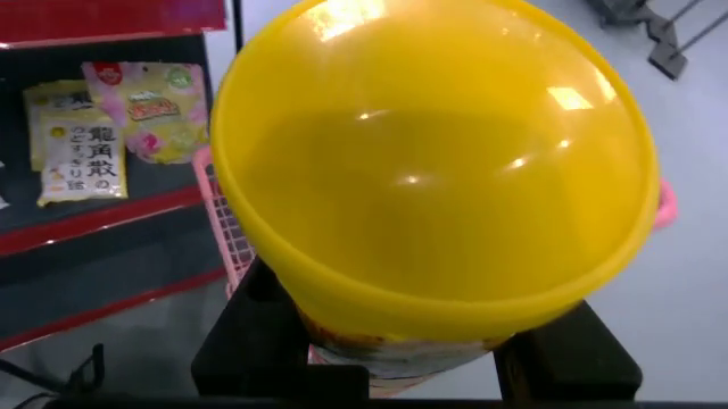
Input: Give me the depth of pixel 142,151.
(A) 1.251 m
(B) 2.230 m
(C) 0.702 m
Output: C
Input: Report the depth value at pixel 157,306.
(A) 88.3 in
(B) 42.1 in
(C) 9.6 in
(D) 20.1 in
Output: B
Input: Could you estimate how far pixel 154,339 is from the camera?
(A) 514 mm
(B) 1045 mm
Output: B
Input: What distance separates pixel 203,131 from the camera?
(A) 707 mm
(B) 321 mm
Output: A
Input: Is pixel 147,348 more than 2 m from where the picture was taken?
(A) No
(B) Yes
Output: A
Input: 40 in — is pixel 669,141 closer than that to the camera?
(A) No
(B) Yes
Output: A
